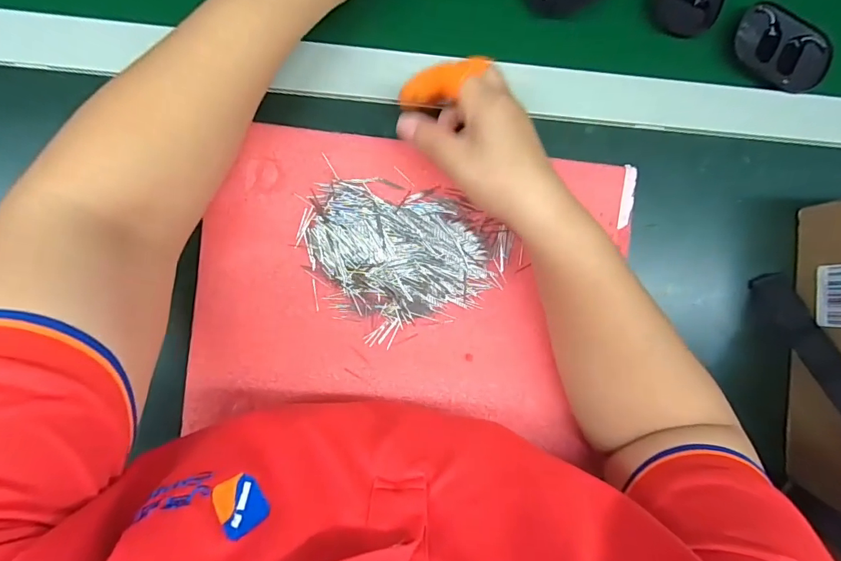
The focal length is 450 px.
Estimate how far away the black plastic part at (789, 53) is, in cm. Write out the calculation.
Edge pixels: (737, 24), (824, 77)
Actual span ≈ 8.8 cm
Span in the image = √((824 - 737)² + (77 - 24)²) = 102 px
Depth = focal length · actual span / span in the image = 450 · 8.8 / 102 = 38.8 cm
